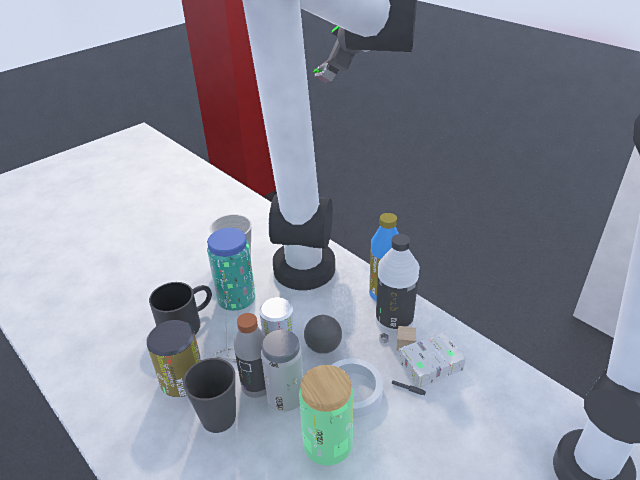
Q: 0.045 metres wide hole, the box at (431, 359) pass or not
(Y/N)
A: N
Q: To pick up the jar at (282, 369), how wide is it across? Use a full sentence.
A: The span of the jar at (282, 369) from edge to edge is 0.056 metres.
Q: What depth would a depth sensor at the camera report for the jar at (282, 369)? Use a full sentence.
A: Along the camera's viewing axis, the jar at (282, 369) is 0.801 metres out.
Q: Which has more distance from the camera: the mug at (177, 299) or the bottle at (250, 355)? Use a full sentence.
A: Of the bottle at (250, 355) and the mug at (177, 299), the one farther from the camera is the mug.
